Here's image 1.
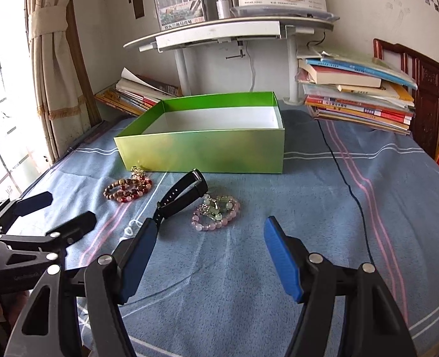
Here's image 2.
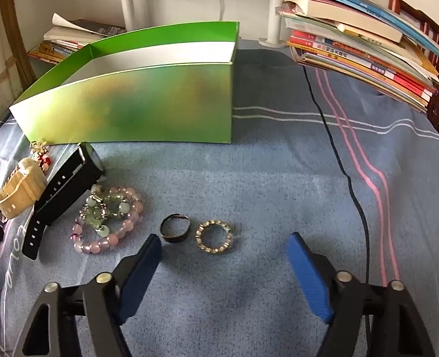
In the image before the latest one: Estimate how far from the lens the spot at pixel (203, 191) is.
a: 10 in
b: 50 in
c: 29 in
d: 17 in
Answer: a
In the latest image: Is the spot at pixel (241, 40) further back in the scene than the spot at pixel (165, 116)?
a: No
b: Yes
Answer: b
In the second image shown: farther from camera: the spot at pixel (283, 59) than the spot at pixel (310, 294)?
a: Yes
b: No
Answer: a
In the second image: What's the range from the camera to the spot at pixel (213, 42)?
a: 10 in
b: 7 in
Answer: a
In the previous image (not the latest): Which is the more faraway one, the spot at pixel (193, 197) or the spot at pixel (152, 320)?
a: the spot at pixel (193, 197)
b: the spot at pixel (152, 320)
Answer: a
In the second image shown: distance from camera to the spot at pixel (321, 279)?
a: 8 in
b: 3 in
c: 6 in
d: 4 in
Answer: b
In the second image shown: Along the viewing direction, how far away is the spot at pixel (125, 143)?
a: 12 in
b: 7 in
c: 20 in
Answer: b
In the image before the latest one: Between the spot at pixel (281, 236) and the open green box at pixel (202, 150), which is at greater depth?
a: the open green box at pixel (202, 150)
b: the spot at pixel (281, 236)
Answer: a
